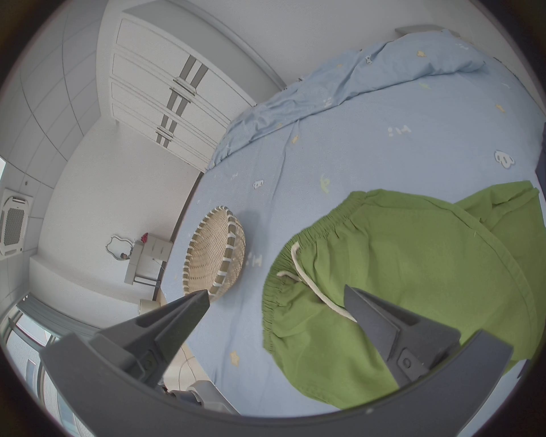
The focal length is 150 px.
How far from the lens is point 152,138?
1516 millimetres

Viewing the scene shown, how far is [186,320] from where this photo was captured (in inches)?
2.41

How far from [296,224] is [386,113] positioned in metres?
0.351

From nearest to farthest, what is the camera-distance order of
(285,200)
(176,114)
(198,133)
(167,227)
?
(285,200) → (176,114) → (198,133) → (167,227)

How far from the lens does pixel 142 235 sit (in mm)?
2303

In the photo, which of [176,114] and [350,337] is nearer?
[350,337]

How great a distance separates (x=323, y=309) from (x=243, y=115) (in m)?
1.199

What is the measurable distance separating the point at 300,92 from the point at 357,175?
47.2cm

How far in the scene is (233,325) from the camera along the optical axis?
29.6 cm

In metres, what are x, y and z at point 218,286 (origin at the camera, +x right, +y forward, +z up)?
(-0.107, 0.269, -0.137)

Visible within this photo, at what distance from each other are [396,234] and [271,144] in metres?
0.524

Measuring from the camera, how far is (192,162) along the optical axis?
1.964 metres

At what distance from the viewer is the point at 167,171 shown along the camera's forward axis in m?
2.545

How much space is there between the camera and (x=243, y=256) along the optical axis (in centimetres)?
33.2

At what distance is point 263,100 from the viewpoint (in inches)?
39.88

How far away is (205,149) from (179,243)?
131.5cm

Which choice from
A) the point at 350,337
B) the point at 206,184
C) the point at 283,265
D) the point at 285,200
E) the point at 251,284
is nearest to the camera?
the point at 350,337

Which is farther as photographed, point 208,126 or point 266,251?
point 208,126

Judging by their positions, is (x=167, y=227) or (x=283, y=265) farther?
(x=167, y=227)

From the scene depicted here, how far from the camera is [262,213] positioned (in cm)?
39.1

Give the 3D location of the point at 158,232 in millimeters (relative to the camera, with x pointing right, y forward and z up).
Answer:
(-2336, 2566, -276)

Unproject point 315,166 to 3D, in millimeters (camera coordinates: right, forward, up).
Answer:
(103, 335, 126)

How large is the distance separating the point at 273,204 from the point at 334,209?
0.599 feet
